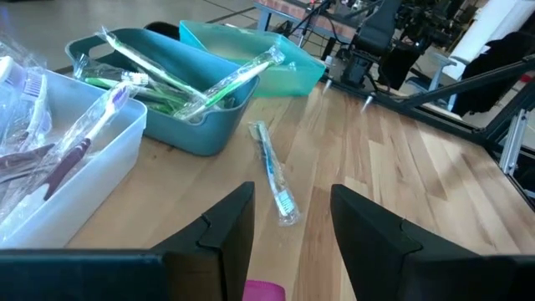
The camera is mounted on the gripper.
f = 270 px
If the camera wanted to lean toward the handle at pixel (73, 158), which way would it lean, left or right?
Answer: Left.
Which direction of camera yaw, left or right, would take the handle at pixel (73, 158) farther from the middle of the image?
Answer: Right.
